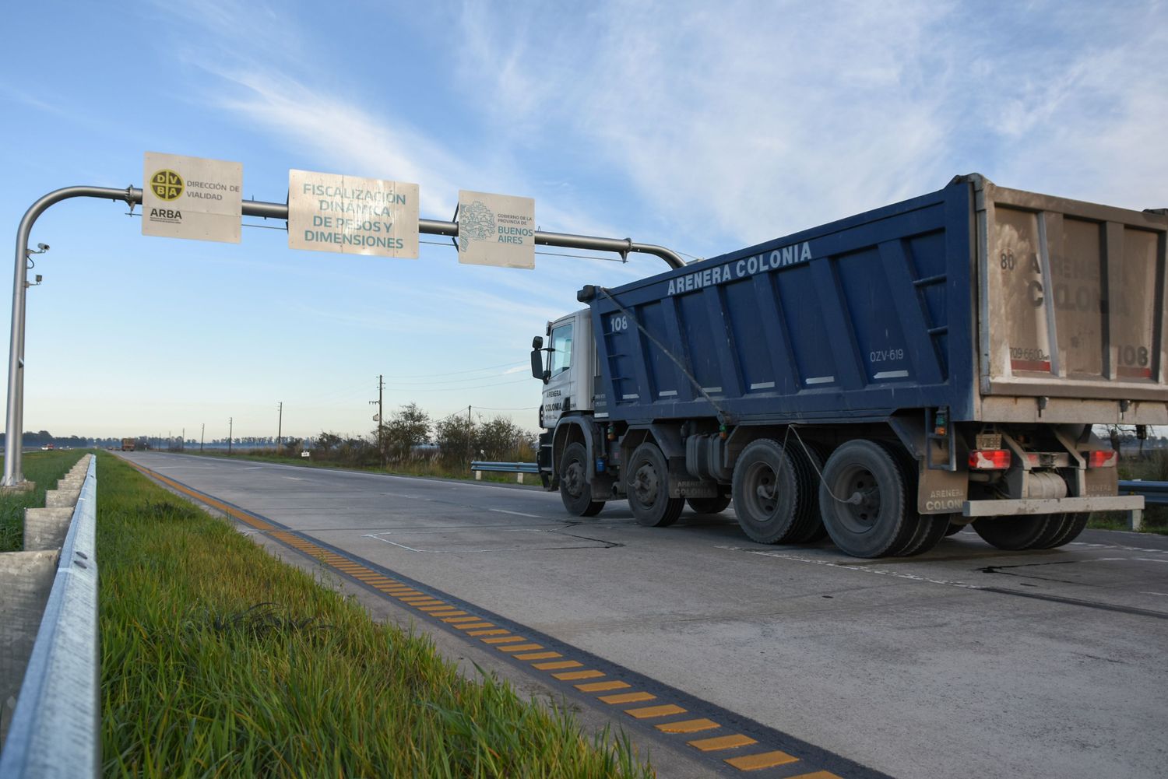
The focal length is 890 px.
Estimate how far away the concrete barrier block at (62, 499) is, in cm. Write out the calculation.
Edges: (45, 498), (77, 498)
Real span ≈ 30.5 cm
Apparent span = 77 - 45 = 32 px
Distance = focal length · real span / apparent span = 890 · 30.5 / 32 = 848.3 cm
